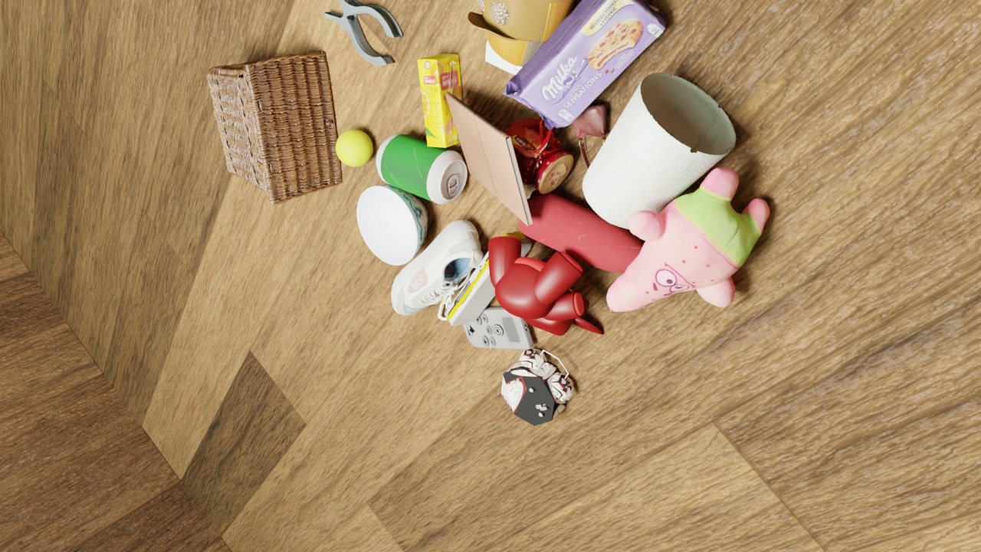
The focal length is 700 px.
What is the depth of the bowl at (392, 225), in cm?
124.2
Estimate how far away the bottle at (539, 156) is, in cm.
100.6
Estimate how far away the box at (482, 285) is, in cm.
116.3
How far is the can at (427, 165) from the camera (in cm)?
115.5
